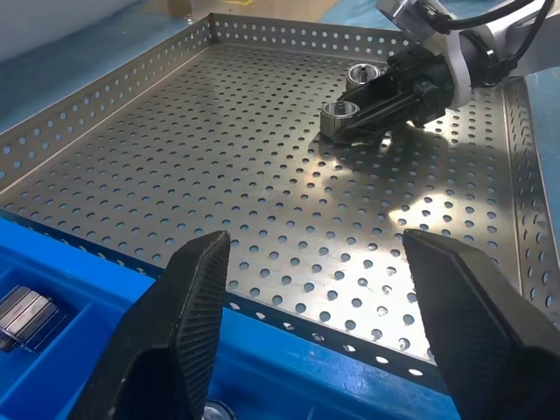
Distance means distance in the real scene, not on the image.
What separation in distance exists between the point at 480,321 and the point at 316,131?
286mm

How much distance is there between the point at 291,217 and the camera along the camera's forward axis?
25.4 centimetres

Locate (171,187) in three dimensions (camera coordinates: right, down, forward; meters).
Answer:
(-0.091, -0.021, 0.285)

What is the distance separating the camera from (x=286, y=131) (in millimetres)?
336

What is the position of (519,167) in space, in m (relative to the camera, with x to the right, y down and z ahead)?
(0.188, -0.036, 0.267)

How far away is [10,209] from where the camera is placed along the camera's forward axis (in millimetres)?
278

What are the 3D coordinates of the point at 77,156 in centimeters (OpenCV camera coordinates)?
(-19.6, -5.5, 32.8)

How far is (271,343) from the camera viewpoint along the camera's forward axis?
5.05 inches

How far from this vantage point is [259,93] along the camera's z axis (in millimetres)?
398

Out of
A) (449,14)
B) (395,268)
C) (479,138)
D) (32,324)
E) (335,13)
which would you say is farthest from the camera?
(335,13)

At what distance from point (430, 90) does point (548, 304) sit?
0.592ft

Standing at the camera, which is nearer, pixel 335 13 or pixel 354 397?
pixel 354 397

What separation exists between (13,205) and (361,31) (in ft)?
1.397

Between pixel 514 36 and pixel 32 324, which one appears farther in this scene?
pixel 514 36

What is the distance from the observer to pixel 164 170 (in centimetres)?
30.2

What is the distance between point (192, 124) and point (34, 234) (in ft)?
0.694

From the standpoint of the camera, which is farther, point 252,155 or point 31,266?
point 252,155

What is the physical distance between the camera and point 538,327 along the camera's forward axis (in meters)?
0.061

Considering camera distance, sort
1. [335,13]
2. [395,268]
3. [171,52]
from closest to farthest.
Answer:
[395,268] → [171,52] → [335,13]

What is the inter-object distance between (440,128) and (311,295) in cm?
22.3

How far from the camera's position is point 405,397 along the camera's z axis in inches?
4.44

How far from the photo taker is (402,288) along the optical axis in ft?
0.684

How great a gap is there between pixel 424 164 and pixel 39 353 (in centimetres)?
29.5
